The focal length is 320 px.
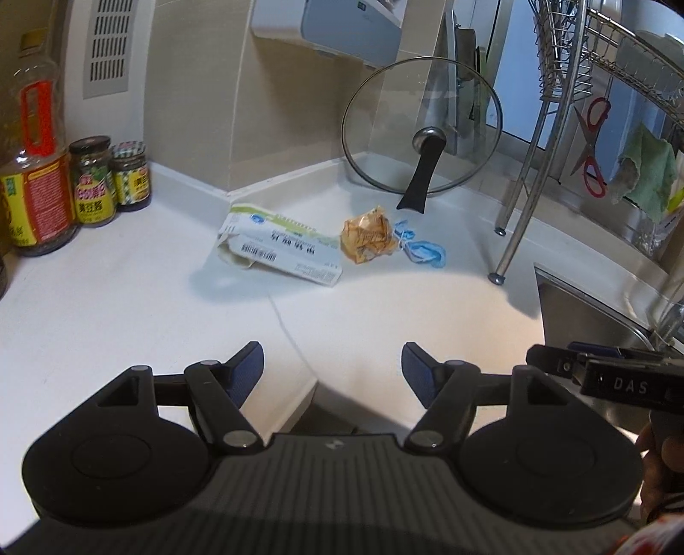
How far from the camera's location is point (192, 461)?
5.0 centimetres

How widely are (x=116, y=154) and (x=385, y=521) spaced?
0.500 m

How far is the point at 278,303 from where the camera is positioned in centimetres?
32.7

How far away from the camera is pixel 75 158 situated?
301mm

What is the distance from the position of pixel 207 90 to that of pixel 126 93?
0.179 meters

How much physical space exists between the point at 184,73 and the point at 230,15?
0.111m

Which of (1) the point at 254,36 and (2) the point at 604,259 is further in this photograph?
(2) the point at 604,259

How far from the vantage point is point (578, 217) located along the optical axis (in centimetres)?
57.4

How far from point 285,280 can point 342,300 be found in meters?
0.069

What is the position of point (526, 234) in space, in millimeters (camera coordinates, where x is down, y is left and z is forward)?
(-87, -449, 636)

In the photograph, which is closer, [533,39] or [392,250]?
[392,250]

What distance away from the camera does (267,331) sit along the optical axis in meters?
0.293

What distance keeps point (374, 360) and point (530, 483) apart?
0.252 m

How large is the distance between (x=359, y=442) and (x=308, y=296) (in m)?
0.289

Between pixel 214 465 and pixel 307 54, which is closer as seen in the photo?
pixel 214 465

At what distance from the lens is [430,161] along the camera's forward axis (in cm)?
54.9

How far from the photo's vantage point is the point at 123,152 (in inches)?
14.32

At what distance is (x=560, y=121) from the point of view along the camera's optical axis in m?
0.313

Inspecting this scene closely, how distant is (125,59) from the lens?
0.328m

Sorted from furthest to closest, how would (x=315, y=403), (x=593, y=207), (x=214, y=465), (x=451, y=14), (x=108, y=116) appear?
(x=593, y=207)
(x=451, y=14)
(x=108, y=116)
(x=315, y=403)
(x=214, y=465)

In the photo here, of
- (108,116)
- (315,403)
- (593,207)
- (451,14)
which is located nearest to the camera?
(315,403)

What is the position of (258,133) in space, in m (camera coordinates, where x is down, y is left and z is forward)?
(-0.183, 0.098, 0.386)

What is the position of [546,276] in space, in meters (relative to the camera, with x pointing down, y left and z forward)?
(0.008, -0.452, 0.562)
